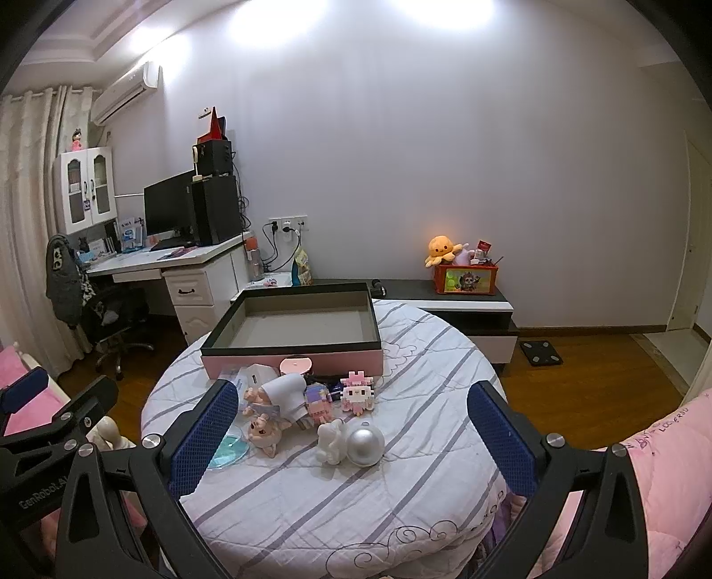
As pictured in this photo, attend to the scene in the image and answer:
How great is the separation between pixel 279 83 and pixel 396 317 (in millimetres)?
1570

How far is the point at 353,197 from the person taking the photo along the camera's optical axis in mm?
1450

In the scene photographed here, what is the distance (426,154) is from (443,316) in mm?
872

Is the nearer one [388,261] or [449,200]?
[449,200]

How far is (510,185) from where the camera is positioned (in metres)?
1.268

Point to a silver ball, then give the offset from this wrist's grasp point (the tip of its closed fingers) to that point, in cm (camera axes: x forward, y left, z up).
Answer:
(365, 446), offset (12.3, -1.4, -10.5)

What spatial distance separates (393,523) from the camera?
19.4 centimetres

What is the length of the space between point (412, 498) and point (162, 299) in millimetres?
2437

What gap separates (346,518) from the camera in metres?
0.202

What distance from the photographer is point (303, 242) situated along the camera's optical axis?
5.254ft

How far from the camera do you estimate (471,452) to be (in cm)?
25.4

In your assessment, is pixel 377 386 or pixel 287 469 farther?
pixel 377 386

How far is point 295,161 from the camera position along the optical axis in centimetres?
139.8

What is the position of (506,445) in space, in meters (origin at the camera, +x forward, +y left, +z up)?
(0.071, -0.051, -0.046)

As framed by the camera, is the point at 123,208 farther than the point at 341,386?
Yes

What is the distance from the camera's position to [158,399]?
343mm

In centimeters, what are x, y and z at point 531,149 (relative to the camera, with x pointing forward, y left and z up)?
(114.4, -105.0, 90.4)

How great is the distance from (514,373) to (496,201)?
97.9cm
